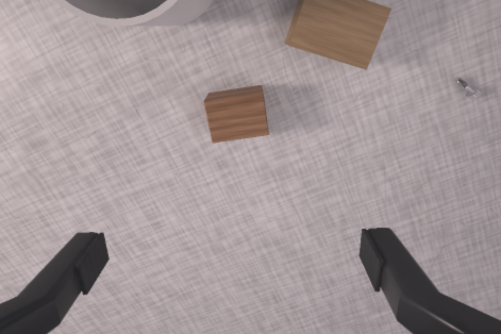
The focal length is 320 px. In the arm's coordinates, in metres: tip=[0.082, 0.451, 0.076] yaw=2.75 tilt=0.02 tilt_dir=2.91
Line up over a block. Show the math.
Block: pixel (236, 114)
Going straight down, the gripper lands at: (240, 128)
Gap right in the image ≈ -0.001 m
Gap up in the image ≈ 0.019 m
Image right, in the arm's axes = (cos(yaw), sin(yaw)) = (cos(2.75), sin(2.75)) = (-0.924, 0.382)
Image up, in the arm's axes = (-sin(yaw), cos(yaw)) = (-0.382, -0.924)
Move = gap right × image right + gap up × image up = -0.001 × (-0.924, 0.382) + 0.019 × (-0.382, -0.924) = (-0.006, -0.018) m
Target = tip + move = (0.082, 0.451) + (-0.006, -0.018) = (0.076, 0.433) m
Distance to move = √((-0.006)² + (-0.018)²) = 0.019 m
Lined up to begin with (within 0.02 m)? 0.019 < 0.02, so yes
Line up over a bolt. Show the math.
Bolt: pixel (470, 90)
Going straight down, the gripper lands at: (240, 128)
Gap right in the image ≈ 0.170 m
Gap up in the image ≈ 0.025 m
Image right, in the arm's axes = (cos(yaw), sin(yaw)) = (cos(2.75), sin(2.75)) = (-0.924, 0.382)
Image up, in the arm's axes = (-sin(yaw), cos(yaw)) = (-0.382, -0.924)
Move = gap right × image right + gap up × image up = 0.170 × (-0.924, 0.382) + 0.025 × (-0.382, -0.924) = (-0.167, 0.042) m
Target = tip + move = (0.082, 0.451) + (-0.167, 0.042) = (-0.085, 0.493) m
Distance to move = √((-0.167)² + 0.042²) = 0.172 m
Lined up to begin with (within 0.02 m)? 0.172 ≥ 0.02, so no
